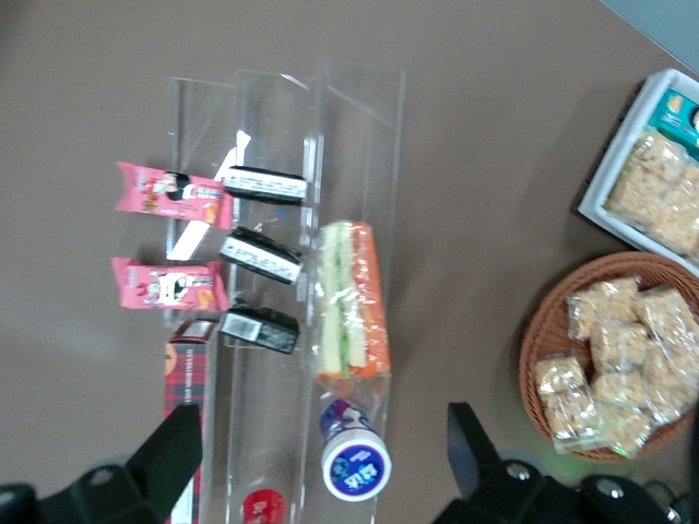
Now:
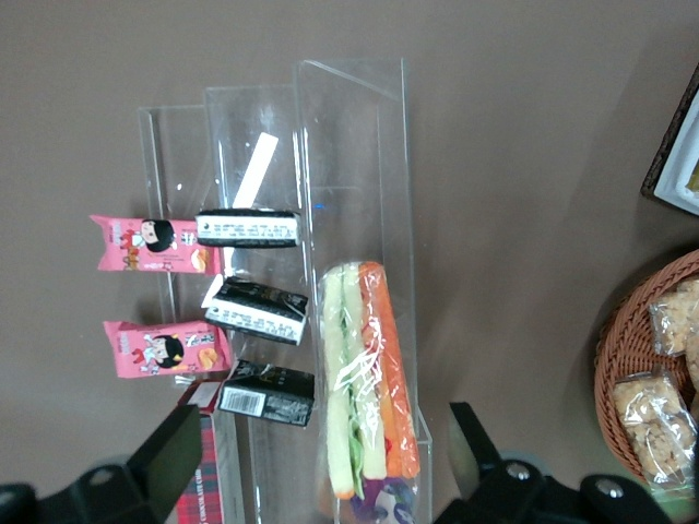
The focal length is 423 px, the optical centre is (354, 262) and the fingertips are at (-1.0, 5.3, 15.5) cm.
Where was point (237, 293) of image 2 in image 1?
[248, 236]
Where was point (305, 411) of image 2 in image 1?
[292, 340]
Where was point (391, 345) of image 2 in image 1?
[374, 282]
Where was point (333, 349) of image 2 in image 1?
[329, 279]
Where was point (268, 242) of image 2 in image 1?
[280, 197]
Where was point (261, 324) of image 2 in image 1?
[266, 264]
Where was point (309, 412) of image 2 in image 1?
[295, 341]
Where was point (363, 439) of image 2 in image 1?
[349, 340]
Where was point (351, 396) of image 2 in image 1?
[342, 311]
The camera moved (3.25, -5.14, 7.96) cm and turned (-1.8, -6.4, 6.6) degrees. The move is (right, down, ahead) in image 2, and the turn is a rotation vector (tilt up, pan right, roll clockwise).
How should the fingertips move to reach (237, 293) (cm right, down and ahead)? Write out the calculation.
Match in image 1: (248, 236)
Lens distortion: small
Without the rotation = (248, 236) rotated by (1.8, 6.4, -6.6) degrees = (294, 233)
Disparity in y = 233 − 293 = -60 px
Pixels from centre = 233 − 262 = -29 px
Depth = (focal length × move down − pixels from centre × move ahead) / disparity = (423 × (-5.14) − (-29) × 7.96) / (-60) = (-2174.22 − (-230.84)) / (-60) = -1943.38 / (-60) = 32.4 cm
Right of the camera = (x − centre x) × depth / focal length = (237 − 354) × 32.4 / 423 = -9.0 cm
Down from the camera = (y − centre y) × depth / focal length = (293 − 262) × 32.4 / 423 = 2.4 cm
From the fingertips = (right, down, depth) − fingertips = (-9.0, 2.4, 32.4) − (-1.0, 5.3, 15.5) = (-8.0, -2.9, 16.9) cm
Is that point where the fingertips would close? no
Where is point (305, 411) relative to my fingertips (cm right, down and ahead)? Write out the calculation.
Match in image 1: (292, 340)
Lens distortion: small
Without the rotation = (292, 340) rotated by (1.8, 6.4, -6.6) degrees = (348, 330)
Disparity in y = 330 − 411 = -81 px
Pixels from centre = 330 − 262 = 68 px
Depth = (focal length × move down − pixels from centre × move ahead) / disparity = (423 × (-5.14) − 68 × 7.96) / (-81) = (-2174.22 − 541.28) / (-81) = -2715.5 / (-81) = 33.5 cm
Right of the camera = (x − centre x) × depth / focal length = (305 − 354) × 33.5 / 423 = -3.9 cm
Down from the camera = (y − centre y) × depth / focal length = (411 − 262) × 33.5 / 423 = 11.8 cm
From the fingertips = (right, down, depth) − fingertips = (-3.9, 11.8, 33.5) − (-1.0, 5.3, 15.5) = (-2.9, 6.5, 18.0) cm
Is that point where the fingertips would close? no
